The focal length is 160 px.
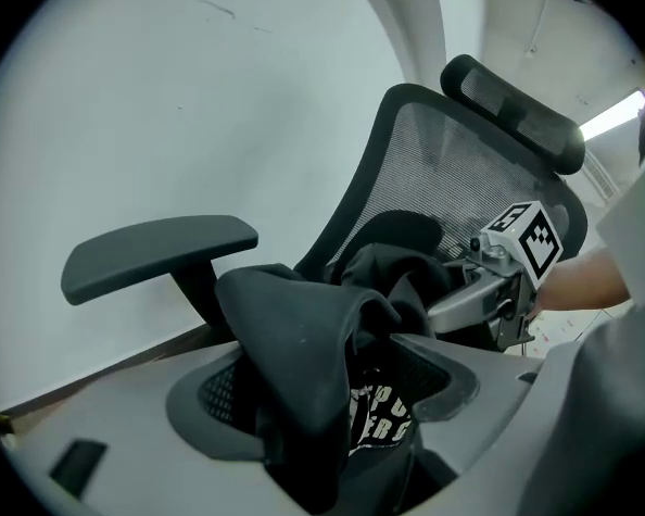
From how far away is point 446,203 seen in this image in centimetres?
24.4

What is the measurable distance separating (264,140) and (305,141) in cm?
11.8

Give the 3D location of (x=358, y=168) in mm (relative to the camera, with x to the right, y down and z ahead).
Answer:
(69, -170, 286)

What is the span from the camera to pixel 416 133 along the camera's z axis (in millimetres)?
254

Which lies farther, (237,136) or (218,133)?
(237,136)

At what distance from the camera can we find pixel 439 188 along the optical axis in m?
0.248

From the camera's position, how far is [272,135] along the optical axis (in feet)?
1.082

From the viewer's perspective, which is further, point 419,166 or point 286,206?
point 286,206

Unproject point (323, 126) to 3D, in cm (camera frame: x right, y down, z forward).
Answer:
(0.1, -37.3, 39.3)

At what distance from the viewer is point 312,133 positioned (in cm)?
38.8

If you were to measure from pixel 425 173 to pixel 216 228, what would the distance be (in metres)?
0.364

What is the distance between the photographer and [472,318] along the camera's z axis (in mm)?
107

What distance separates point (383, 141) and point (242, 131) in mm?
292

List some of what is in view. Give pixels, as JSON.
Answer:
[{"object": "bag", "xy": [306, 356]}]

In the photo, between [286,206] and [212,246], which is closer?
[212,246]

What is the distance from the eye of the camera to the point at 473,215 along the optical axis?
0.732 feet

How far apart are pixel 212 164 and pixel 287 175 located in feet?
0.625

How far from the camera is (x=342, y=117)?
1.321 feet
